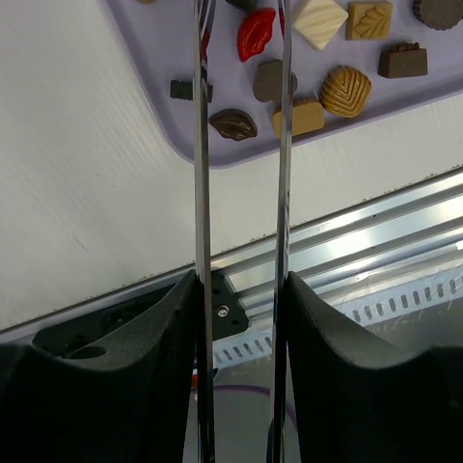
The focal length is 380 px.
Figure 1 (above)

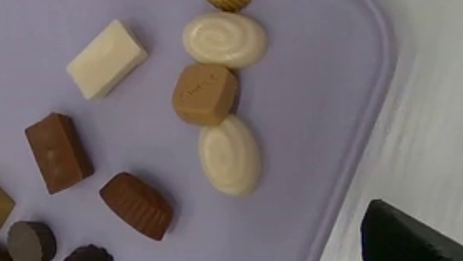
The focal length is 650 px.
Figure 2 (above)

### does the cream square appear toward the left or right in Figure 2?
left

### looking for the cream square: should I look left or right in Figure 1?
right

